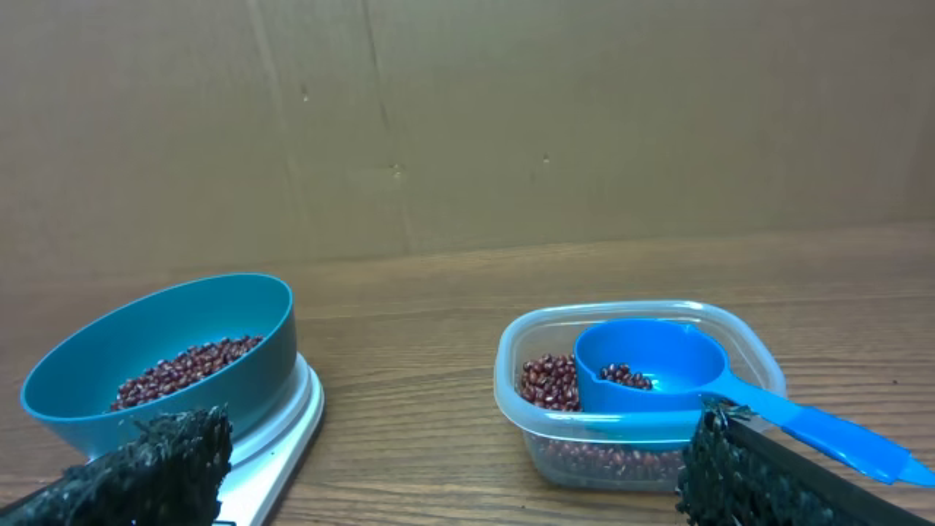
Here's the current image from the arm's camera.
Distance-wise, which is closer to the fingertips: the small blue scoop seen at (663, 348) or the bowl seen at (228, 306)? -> the small blue scoop
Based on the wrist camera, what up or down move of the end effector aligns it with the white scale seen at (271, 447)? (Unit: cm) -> 18.0 cm down
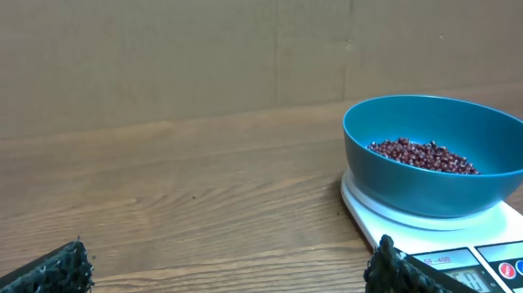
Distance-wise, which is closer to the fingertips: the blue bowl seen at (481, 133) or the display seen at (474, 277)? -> the display
